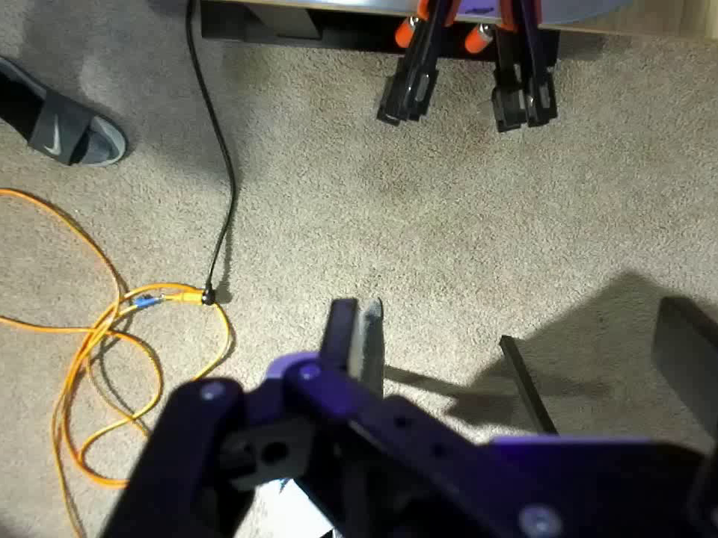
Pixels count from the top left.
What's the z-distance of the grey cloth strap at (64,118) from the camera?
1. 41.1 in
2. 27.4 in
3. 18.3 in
1.
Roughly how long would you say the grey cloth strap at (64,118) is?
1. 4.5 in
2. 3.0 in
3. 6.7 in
1.
